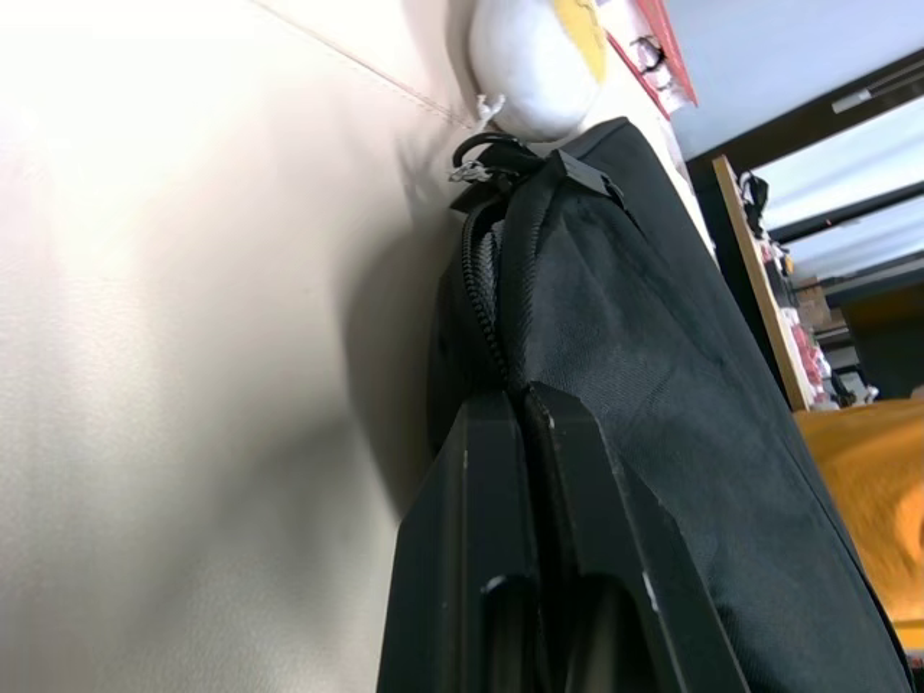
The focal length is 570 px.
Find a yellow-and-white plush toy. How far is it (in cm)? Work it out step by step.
Pixel: (537, 51)
Edge pixels: (474, 70), (604, 70)
Apparent size = 604 - 474 = 130 px
Physical size ≈ 5.6 cm
Depth = focal length × physical size / apparent size = 570 × 5.6 / 130 = 24.6 cm
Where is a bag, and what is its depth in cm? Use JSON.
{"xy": [582, 288], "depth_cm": 13.6}
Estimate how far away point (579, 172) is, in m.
0.171
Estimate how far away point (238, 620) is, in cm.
9.0
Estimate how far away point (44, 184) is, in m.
0.090
